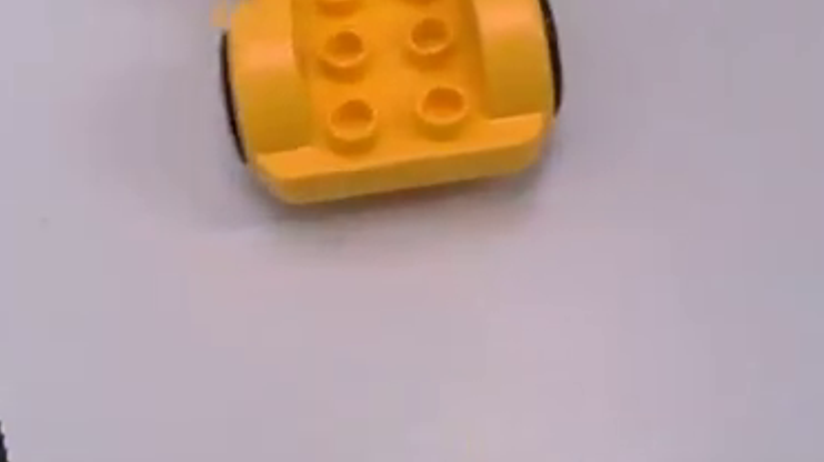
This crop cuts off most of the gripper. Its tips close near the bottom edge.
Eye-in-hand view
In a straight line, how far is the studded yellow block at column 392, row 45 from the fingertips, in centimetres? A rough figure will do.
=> Straight-line range from the fingertips to the studded yellow block at column 392, row 45: 9 centimetres.
